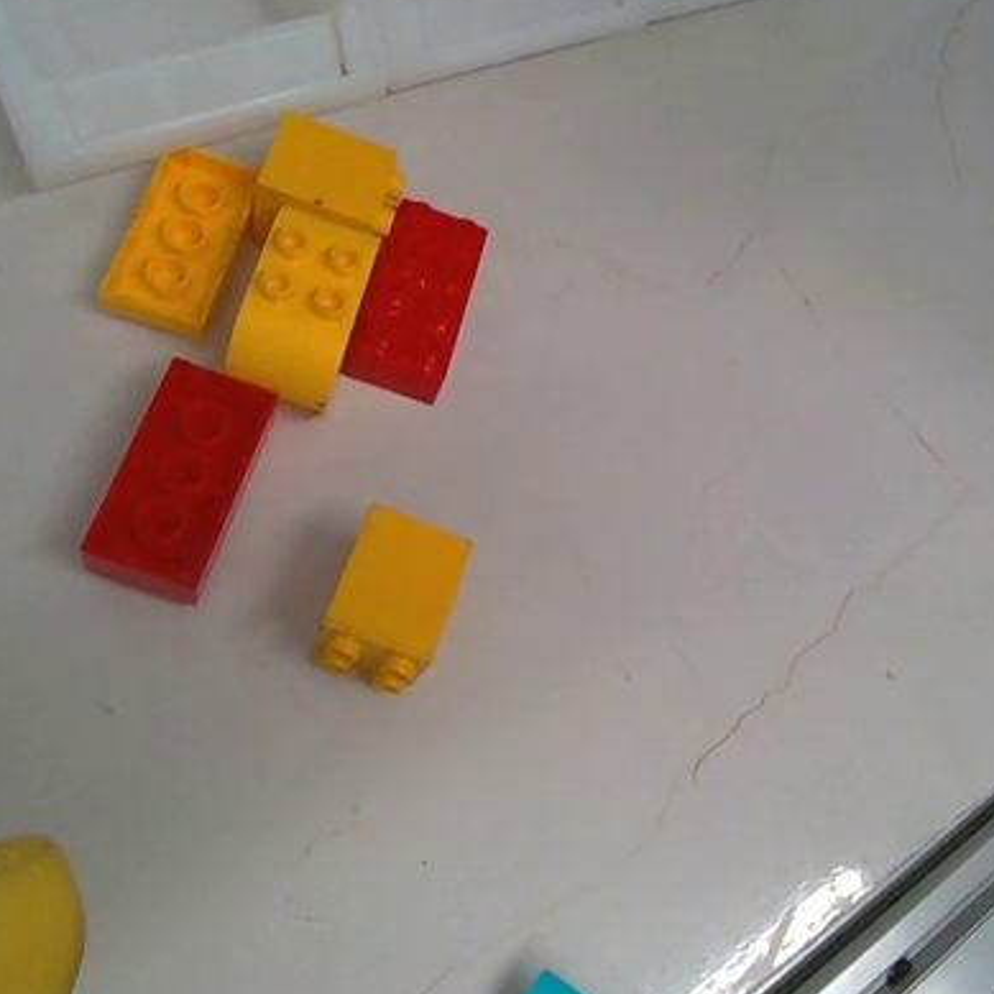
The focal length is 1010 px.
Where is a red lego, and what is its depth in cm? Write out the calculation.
Location: (154, 537)
Edge pixels: (133, 587), (221, 375)
Size in the image = √((221 − 133)² + (587 − 375)²) = 230 px
True size ≈ 6.5 cm
Depth = focal length × true size ÷ size in the image = 1010 × 6.5 ÷ 230 = 28.5 cm
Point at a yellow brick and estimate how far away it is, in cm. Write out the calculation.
Location: (402, 576)
Edge pixels: (366, 669), (424, 525)
Size in the image = √((424 − 366)² + (669 − 525)²) = 155 px
True size ≈ 4.4 cm
Depth = focal length × true size ÷ size in the image = 1010 × 4.4 ÷ 155 = 28.7 cm
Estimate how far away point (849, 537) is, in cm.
37.3
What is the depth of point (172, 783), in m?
0.270
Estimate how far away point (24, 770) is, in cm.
26.0
